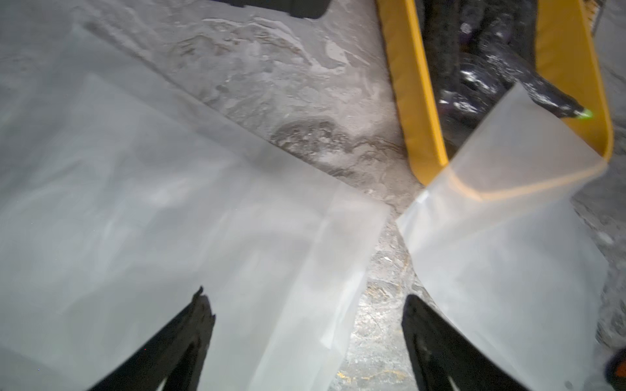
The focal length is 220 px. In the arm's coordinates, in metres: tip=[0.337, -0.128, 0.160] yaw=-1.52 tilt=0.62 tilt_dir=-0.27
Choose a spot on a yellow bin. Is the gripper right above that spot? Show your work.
Yellow bin: pixel (566, 52)
Going straight down, the gripper lands at: (278, 251)
Gap right in the image ~ 0.347 m
Gap up in the image ~ 0.223 m
Image right, in the arm's axes = (cos(yaw), sin(yaw)) = (cos(-1.52), sin(-1.52)) = (0.051, -0.999)
Image up, in the arm's axes = (-sin(yaw), cos(yaw)) = (0.999, 0.051)
Move = gap right * image right + gap up * image up = 0.347 * (0.051, -0.999) + 0.223 * (0.999, 0.051) = (0.240, -0.335) m
New position = tip + move = (0.337, -0.128) + (0.240, -0.335) = (0.577, -0.463) m
Distance to move = sqrt(0.240**2 + (-0.335)**2) = 0.412 m
Lined up (within 0.02 m)? 0.412 >= 0.02, so no
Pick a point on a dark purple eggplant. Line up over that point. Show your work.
Dark purple eggplant: pixel (477, 78)
Going straight down, the gripper lands at: (278, 251)
Gap right in the image ~ 0.231 m
Gap up in the image ~ 0.190 m
Image right, in the arm's axes = (cos(yaw), sin(yaw)) = (cos(-1.52), sin(-1.52)) = (0.051, -0.999)
Image up, in the arm's axes = (-sin(yaw), cos(yaw)) = (0.999, 0.051)
Move = gap right * image right + gap up * image up = 0.231 * (0.051, -0.999) + 0.190 * (0.999, 0.051) = (0.202, -0.221) m
New position = tip + move = (0.337, -0.128) + (0.202, -0.221) = (0.539, -0.349) m
Distance to move = sqrt(0.202**2 + (-0.221)**2) = 0.299 m
Lined up already (within 0.02 m)? 0.299 >= 0.02, so no
